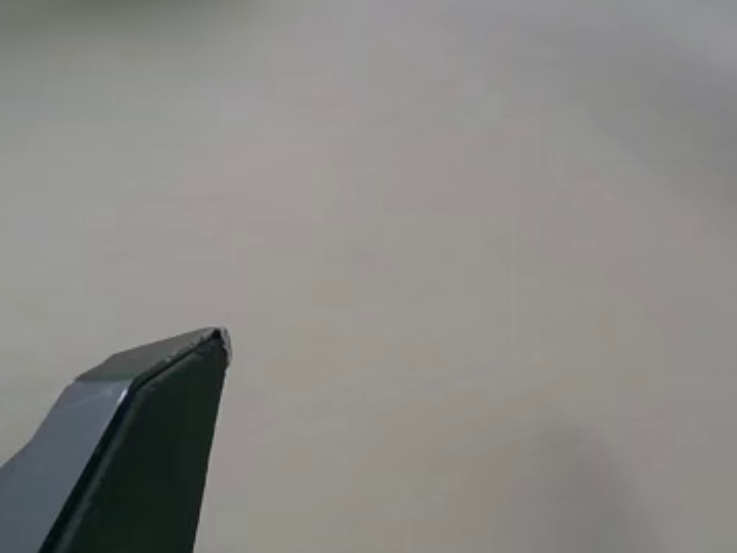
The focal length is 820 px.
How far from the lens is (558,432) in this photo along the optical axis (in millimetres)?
143

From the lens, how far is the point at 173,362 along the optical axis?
8.8 centimetres

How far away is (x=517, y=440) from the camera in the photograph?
5.50 inches

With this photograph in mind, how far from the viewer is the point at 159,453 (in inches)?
3.16

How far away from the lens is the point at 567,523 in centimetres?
12.8

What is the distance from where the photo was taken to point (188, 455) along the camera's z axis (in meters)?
0.089

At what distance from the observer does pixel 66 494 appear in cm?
6.5
